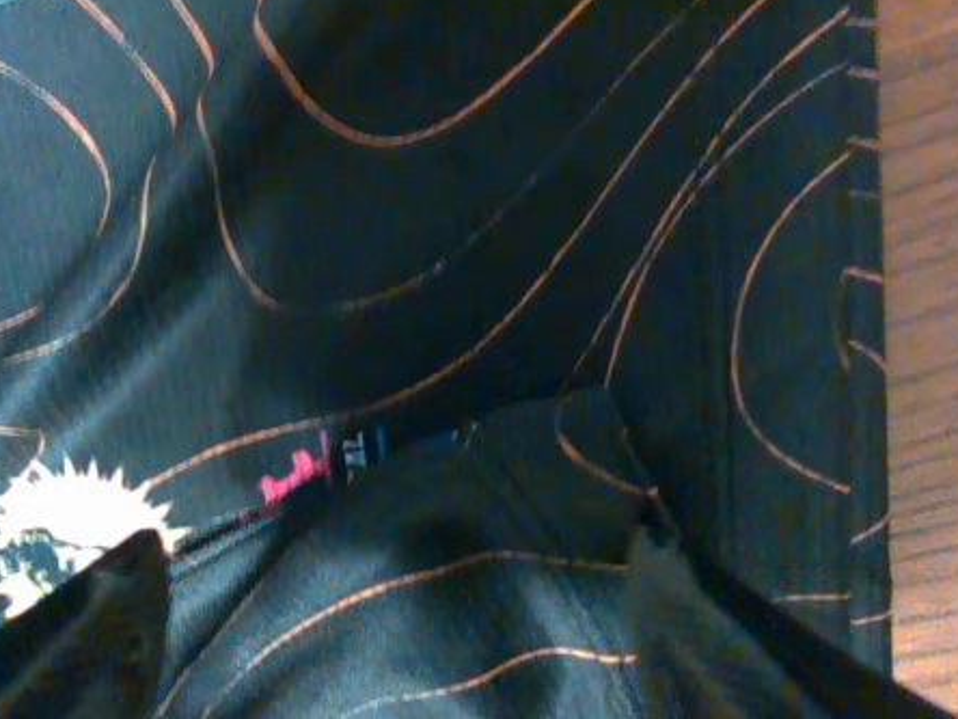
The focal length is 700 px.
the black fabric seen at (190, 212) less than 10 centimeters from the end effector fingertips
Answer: Yes.
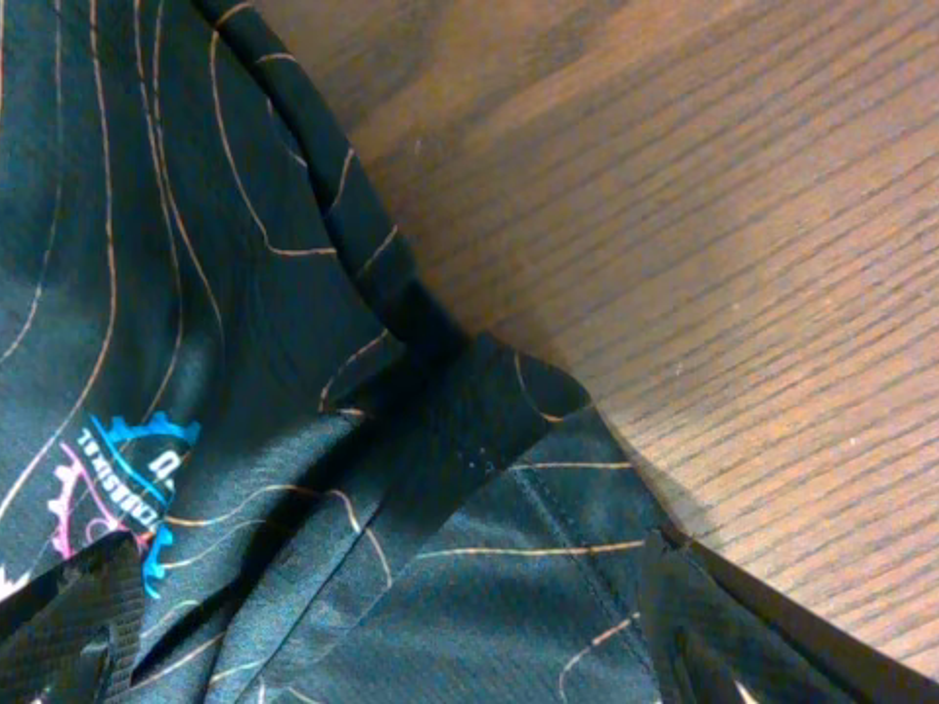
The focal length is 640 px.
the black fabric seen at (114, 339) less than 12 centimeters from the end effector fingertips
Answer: Yes.
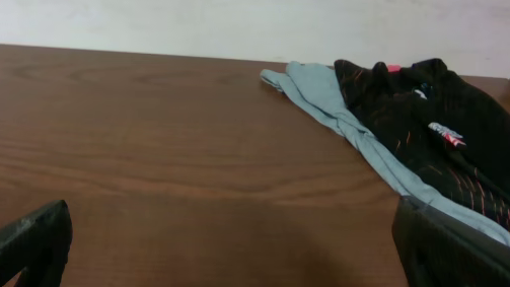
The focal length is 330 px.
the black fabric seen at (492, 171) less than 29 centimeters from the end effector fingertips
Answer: No.
